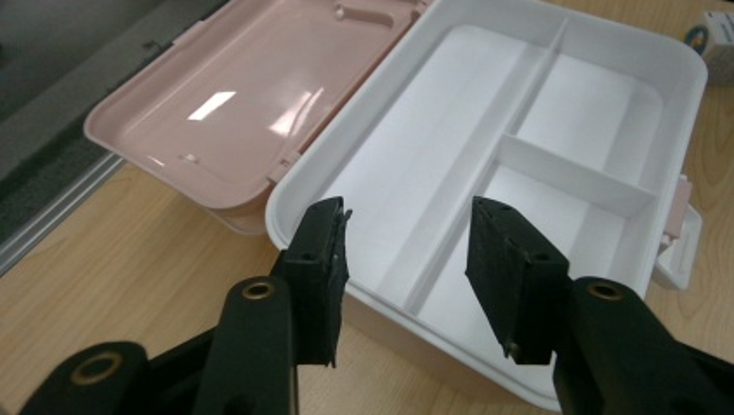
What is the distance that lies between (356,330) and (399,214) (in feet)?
0.376

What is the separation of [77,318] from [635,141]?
1.308 feet

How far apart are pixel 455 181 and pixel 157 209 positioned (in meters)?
0.262

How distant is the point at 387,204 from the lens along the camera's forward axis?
0.201 metres

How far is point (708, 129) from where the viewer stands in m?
0.342

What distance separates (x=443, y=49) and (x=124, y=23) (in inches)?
63.10

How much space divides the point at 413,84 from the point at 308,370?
20.5cm

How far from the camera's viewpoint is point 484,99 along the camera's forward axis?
23.3 centimetres

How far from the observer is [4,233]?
100.3 cm

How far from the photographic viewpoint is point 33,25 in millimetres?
1413

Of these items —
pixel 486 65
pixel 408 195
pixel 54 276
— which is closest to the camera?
pixel 408 195

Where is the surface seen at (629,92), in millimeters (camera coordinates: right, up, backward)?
(162, 71, -230)

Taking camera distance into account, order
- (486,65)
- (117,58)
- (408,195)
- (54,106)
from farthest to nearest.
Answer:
(117,58) > (54,106) > (486,65) > (408,195)

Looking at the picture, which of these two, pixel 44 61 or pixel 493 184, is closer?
pixel 493 184

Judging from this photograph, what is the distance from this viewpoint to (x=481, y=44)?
0.255m

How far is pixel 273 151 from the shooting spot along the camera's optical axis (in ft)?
0.792

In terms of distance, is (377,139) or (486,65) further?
(486,65)

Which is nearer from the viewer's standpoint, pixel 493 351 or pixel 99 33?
pixel 493 351

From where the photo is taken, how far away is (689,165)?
0.325 m

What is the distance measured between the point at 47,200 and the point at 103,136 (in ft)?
3.538

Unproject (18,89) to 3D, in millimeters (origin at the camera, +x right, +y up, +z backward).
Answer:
(-1164, 394, -1252)

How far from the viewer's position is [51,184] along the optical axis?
107.0 cm

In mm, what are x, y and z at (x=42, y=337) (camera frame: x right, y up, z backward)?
(-241, -97, -279)
